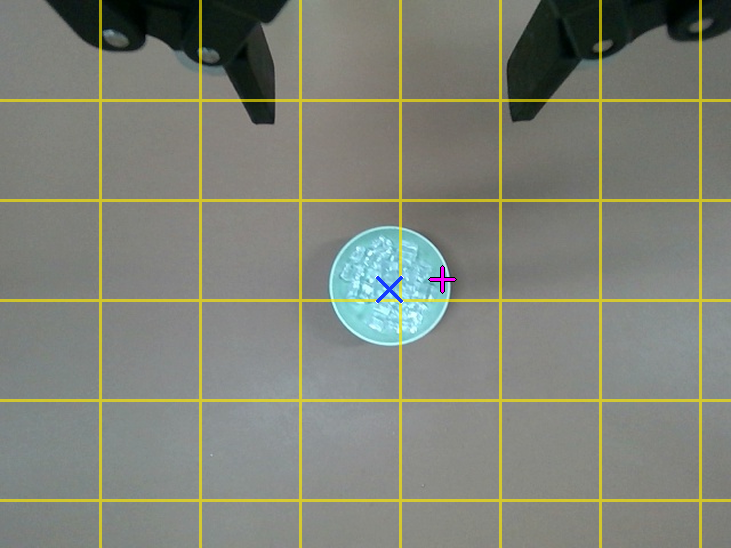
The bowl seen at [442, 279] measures 136 mm across.
